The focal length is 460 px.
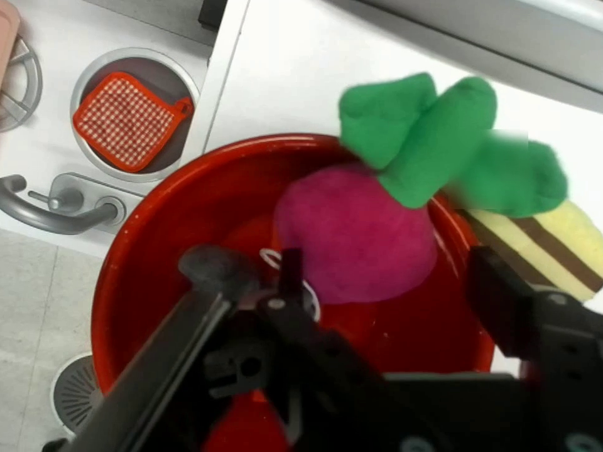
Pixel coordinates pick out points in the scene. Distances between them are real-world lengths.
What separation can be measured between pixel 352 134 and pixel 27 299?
119.9 centimetres

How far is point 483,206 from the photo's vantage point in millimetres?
173

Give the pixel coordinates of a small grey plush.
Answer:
(221, 270)

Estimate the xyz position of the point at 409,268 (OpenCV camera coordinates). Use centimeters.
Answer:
(3.9, 1.5, 16.6)

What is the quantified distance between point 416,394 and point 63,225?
0.460 metres

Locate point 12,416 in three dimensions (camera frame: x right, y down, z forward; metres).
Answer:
(-0.726, 0.480, 1.170)

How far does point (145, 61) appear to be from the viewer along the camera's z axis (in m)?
0.591

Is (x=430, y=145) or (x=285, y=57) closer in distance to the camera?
(x=430, y=145)

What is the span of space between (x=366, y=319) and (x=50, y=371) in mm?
1179

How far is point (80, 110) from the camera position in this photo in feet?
1.935

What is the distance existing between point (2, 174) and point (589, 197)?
25.36 inches

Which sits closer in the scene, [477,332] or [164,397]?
[164,397]

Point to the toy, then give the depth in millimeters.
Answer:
(357, 235), 156 millimeters

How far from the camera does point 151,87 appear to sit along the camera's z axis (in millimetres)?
610

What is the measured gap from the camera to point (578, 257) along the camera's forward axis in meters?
0.189

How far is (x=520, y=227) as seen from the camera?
18.6 cm

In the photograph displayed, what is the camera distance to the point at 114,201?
595 mm

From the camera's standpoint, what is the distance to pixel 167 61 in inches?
23.04

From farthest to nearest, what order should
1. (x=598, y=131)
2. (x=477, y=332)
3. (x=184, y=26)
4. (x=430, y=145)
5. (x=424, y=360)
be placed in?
(x=184, y=26)
(x=598, y=131)
(x=424, y=360)
(x=477, y=332)
(x=430, y=145)
